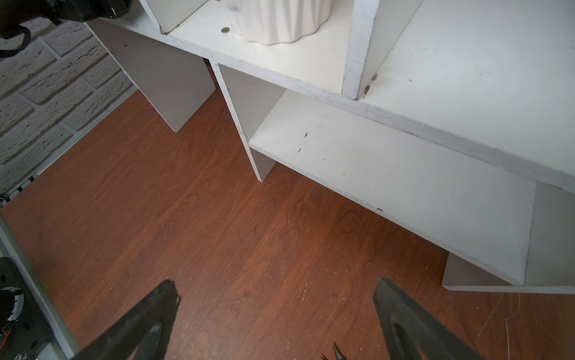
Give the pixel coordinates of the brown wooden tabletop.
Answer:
[217,234]

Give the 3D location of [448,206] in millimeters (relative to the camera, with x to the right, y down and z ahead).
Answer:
(181, 29, 214)

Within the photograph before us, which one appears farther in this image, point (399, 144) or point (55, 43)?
point (55, 43)

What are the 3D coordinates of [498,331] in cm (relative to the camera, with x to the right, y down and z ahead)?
(28.3, 18.4, 25.9)

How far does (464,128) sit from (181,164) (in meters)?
0.434

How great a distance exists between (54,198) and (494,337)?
0.773 m

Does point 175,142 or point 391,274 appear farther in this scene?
point 175,142

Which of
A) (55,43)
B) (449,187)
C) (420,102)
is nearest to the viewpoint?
(420,102)

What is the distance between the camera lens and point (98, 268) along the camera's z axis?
346 millimetres

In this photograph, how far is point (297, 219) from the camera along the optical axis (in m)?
0.346

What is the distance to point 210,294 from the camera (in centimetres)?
31.1

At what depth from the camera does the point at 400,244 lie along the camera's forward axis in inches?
12.27

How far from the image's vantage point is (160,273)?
0.332 m

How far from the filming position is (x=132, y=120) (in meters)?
0.487

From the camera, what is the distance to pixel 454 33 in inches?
5.66

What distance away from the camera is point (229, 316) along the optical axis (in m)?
0.296

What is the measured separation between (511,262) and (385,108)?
7.82 inches

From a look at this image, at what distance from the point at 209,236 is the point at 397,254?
0.999ft
